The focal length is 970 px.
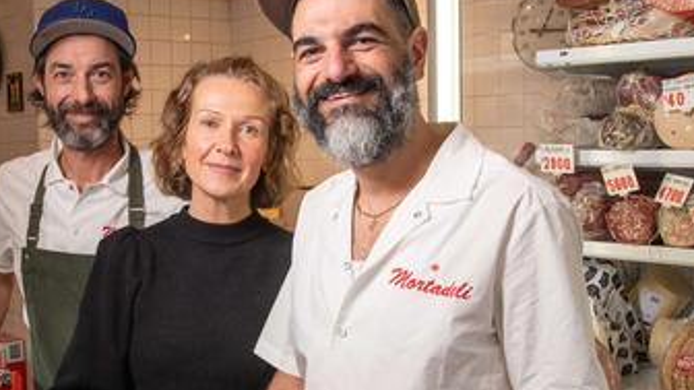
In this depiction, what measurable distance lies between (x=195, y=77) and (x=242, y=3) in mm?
3184

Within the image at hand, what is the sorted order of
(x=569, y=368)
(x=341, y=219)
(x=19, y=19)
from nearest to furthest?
(x=569, y=368) < (x=341, y=219) < (x=19, y=19)

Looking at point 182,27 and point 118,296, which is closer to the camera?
point 118,296

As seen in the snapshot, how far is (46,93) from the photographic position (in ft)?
8.49

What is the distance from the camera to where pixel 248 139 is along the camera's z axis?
197 centimetres

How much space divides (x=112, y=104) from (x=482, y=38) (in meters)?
1.01

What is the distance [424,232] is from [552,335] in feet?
0.84

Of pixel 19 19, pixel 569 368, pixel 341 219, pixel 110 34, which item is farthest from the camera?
pixel 19 19

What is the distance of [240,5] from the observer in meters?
5.19

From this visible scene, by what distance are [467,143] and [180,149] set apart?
2.61ft

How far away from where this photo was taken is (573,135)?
8.83ft

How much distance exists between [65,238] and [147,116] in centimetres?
239

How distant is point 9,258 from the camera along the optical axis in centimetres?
290

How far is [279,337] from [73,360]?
410 mm

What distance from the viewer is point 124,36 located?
8.46 feet

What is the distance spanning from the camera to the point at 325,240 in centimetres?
176

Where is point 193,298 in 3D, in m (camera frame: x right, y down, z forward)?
(-0.30, 0.20, 1.87)

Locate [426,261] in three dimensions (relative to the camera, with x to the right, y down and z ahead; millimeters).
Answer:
(123, 104, 1561)

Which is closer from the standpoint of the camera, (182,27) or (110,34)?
(110,34)

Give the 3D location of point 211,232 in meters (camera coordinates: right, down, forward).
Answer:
(-0.27, 0.08, 1.95)

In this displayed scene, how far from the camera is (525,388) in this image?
4.86ft

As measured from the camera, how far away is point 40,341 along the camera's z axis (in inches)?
105
